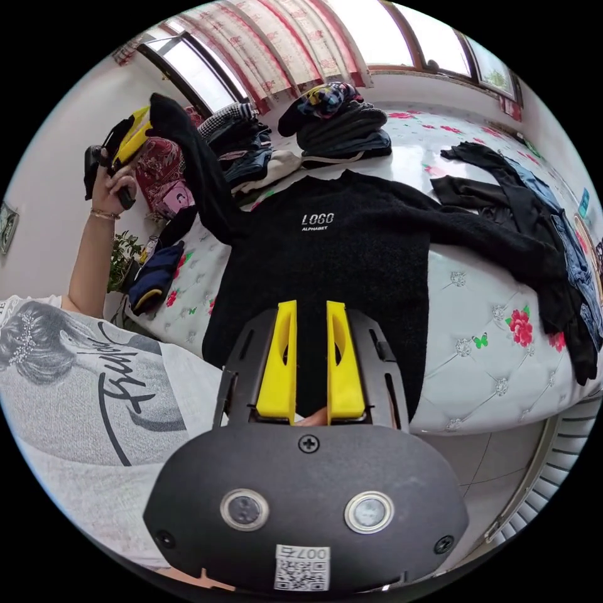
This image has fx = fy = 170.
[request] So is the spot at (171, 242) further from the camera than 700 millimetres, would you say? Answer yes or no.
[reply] yes
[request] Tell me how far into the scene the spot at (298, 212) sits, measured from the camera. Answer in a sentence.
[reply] The image puts the spot at (298, 212) at a depth of 562 millimetres.
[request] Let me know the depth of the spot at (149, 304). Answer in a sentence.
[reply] The range from the camera to the spot at (149, 304) is 745 millimetres.
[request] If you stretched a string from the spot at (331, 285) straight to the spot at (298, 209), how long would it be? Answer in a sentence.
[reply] A string stretched from the spot at (331, 285) to the spot at (298, 209) would measure 348 millimetres.
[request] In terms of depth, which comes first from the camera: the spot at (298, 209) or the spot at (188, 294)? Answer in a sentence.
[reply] Of the two, the spot at (298, 209) and the spot at (188, 294), the one nearest the camera is the spot at (298, 209).
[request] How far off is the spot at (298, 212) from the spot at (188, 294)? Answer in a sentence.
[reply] The segment joining the spot at (188, 294) and the spot at (298, 212) has a length of 576 millimetres.
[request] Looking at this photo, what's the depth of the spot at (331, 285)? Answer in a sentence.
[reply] The camera's distance to the spot at (331, 285) comes out to 409 millimetres.
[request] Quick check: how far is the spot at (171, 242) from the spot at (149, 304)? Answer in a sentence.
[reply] The spot at (171, 242) and the spot at (149, 304) are 524 millimetres apart.
